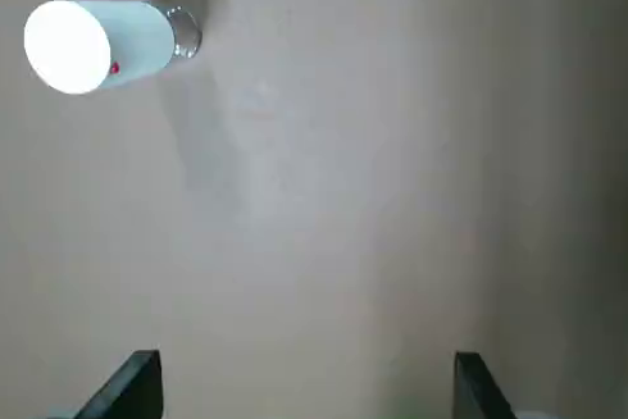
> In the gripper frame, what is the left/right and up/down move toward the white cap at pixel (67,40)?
17.3 cm to the left, 13.2 cm up
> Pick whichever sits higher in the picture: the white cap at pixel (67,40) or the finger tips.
the white cap at pixel (67,40)
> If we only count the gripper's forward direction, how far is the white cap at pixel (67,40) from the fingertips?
about 18.3 cm
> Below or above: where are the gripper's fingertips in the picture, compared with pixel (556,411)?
above
